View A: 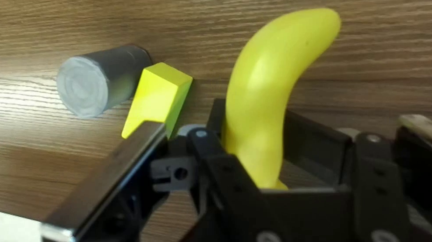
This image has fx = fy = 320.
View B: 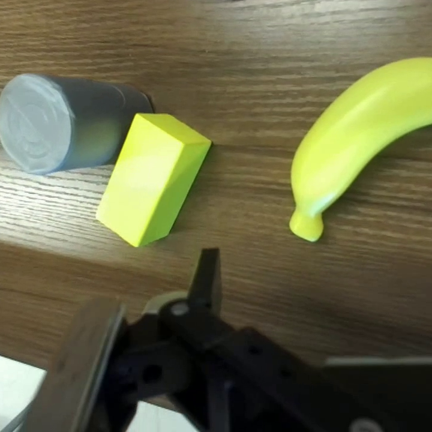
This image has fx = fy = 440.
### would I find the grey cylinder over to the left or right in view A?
left

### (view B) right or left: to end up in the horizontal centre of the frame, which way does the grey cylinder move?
right

